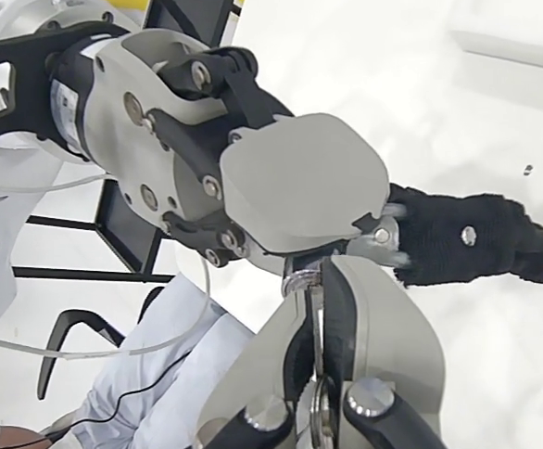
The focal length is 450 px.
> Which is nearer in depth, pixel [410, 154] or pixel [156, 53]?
pixel [156, 53]
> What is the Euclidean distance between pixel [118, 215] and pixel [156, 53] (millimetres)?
roughly 1200 mm
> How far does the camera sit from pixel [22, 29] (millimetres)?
roughly 221 mm
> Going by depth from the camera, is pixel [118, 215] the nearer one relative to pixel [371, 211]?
no
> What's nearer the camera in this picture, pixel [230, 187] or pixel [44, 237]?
pixel [230, 187]
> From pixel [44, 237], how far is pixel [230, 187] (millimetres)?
roughly 3019 mm
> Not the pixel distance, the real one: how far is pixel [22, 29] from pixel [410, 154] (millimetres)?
roughly 337 mm
